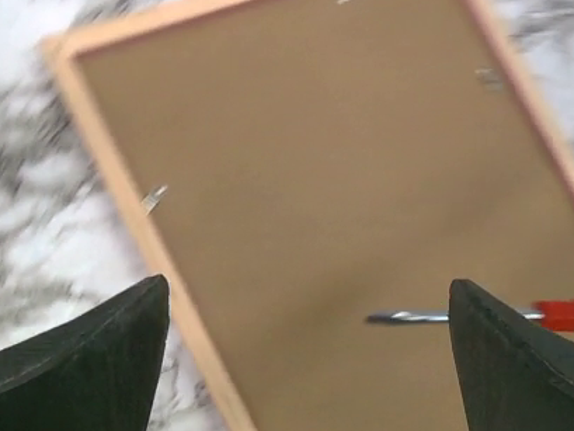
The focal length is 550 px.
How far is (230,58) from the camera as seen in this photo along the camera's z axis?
1.296ft

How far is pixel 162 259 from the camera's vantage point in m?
0.34

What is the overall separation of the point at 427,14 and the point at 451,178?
0.459 feet

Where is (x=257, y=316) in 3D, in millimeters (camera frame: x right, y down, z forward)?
(-18, 65, 358)

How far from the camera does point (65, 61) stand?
1.188 ft

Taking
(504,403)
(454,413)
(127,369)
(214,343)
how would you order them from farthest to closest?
(454,413), (214,343), (127,369), (504,403)

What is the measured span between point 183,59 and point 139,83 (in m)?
0.04

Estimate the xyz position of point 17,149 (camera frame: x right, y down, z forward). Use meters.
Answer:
(-0.168, -0.041, 0.359)

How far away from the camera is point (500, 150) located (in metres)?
0.43

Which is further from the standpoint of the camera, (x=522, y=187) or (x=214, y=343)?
(x=522, y=187)

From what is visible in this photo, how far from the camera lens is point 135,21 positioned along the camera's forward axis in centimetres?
37.6

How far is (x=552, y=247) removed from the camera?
42.1 centimetres

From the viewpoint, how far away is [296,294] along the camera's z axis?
36.7 cm

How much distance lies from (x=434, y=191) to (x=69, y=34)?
273 mm

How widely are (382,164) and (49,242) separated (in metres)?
0.23

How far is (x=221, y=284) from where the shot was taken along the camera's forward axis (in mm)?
358

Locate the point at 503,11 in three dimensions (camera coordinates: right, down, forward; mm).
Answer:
(192, -180, 473)

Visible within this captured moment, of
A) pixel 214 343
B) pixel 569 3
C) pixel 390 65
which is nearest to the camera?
pixel 214 343

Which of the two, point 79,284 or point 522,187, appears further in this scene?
point 522,187

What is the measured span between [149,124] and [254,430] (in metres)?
0.21

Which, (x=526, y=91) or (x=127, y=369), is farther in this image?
(x=526, y=91)

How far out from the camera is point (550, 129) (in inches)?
17.28

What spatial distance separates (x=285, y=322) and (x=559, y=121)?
299 millimetres
